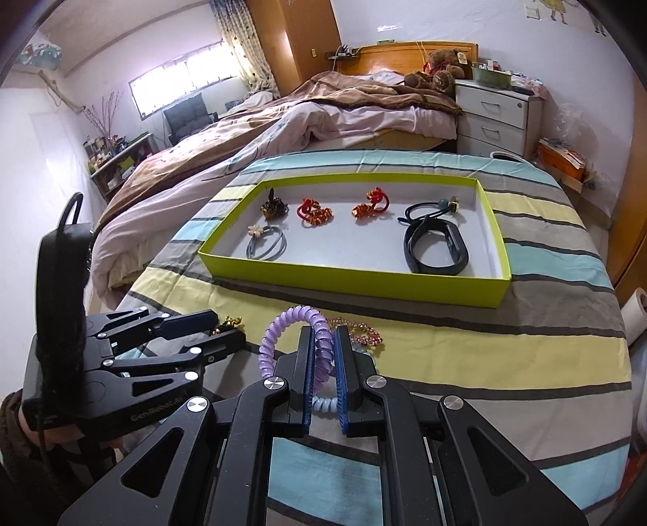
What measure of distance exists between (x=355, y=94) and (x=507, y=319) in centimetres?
115.2

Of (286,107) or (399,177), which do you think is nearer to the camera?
(399,177)

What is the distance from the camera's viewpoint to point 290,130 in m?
0.69

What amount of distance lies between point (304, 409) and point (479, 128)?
1.36m

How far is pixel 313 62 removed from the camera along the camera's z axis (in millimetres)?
1736

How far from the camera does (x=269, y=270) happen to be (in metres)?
0.21

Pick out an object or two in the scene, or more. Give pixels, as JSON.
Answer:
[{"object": "purple coil tie", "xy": [320, 344]}]

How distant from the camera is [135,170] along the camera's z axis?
3.612ft

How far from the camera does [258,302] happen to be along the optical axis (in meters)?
0.21

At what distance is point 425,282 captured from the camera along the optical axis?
6.31 inches

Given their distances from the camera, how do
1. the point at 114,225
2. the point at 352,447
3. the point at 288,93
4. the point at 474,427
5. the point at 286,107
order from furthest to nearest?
the point at 288,93
the point at 286,107
the point at 114,225
the point at 352,447
the point at 474,427

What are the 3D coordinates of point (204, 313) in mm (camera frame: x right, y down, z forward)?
(-101, 36, 195)

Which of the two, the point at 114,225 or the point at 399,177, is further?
the point at 114,225

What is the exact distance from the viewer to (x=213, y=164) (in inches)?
29.96

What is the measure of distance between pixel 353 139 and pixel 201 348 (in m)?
0.90

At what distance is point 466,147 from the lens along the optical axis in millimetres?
1027

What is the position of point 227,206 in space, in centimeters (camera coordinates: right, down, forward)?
(-14.6, -10.2, 35.8)

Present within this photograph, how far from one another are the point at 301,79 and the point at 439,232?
2413 millimetres
